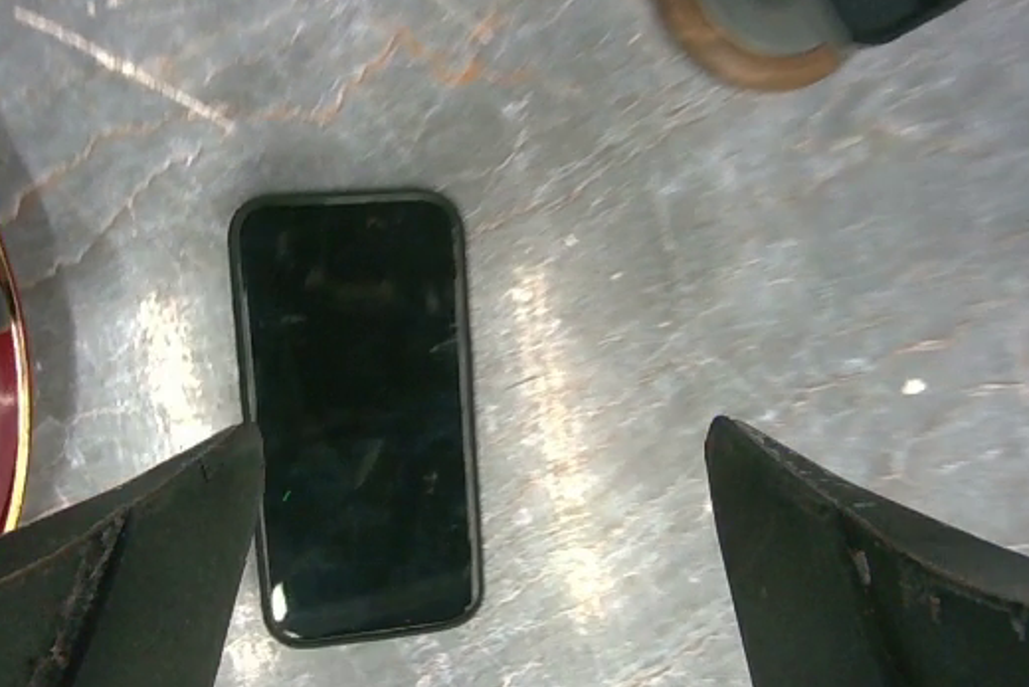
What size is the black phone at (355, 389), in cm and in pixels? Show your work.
Real size ≈ 14.8 cm
Endpoints: (343, 195), (372, 636)
Apparent size = √((372 - 343)² + (636 - 195)²) = 442 px
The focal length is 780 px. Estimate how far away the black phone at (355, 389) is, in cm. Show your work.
Depth = focal length × real size / apparent size = 780 × 14.8 / 442 = 26.1 cm
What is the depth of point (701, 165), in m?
0.28
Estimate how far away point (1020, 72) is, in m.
0.30
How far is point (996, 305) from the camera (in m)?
0.32
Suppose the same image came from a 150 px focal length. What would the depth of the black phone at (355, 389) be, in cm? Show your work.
Depth = focal length × real size / apparent size = 150 × 14.8 / 442 = 5.0 cm
